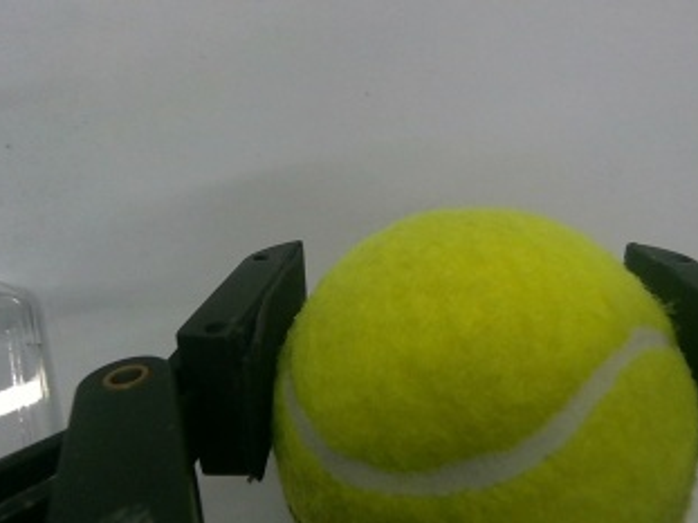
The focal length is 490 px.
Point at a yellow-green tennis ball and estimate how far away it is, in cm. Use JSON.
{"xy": [488, 411], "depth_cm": 6.2}
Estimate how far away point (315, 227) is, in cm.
14.2
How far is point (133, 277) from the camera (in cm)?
13.2
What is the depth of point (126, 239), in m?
0.134
